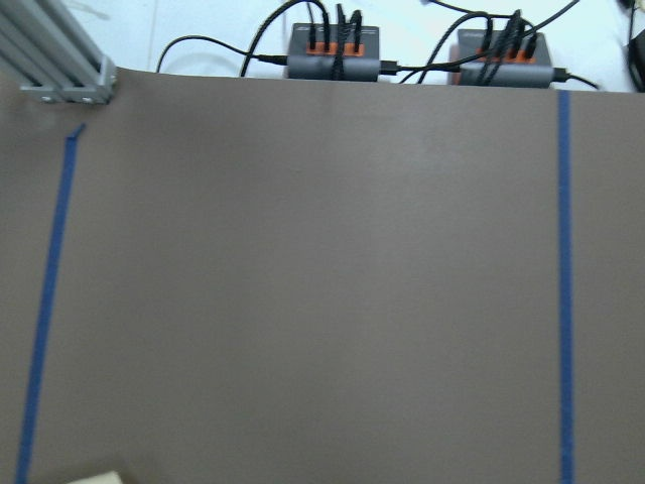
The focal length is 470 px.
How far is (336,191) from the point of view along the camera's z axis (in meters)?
0.374

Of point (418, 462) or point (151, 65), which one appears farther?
point (151, 65)

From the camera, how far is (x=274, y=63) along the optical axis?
0.441 m

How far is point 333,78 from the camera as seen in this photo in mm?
416

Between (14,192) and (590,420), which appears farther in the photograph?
(14,192)

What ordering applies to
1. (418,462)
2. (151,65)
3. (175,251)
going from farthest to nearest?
(151,65), (175,251), (418,462)

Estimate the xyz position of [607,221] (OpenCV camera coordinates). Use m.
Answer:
(0.225, -0.015, 0.370)

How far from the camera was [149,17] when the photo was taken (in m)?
0.465

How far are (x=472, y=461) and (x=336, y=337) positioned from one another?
0.436ft

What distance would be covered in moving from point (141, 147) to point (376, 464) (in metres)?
0.305

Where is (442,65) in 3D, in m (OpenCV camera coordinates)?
(0.111, -0.163, 0.433)

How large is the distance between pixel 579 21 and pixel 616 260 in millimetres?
270

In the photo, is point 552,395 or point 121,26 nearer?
point 552,395

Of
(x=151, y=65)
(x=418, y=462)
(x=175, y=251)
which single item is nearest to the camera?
(x=418, y=462)

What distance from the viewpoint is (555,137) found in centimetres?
38.2

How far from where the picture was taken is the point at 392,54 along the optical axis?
18.30 inches

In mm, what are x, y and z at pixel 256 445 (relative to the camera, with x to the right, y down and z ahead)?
(-49, 150, 341)

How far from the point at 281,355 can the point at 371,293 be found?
0.083 metres

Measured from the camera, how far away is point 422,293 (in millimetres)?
360

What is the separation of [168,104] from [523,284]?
1.047 feet

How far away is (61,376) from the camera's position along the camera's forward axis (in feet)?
1.143

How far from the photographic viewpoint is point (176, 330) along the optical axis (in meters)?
0.355

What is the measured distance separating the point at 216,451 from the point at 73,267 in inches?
7.00
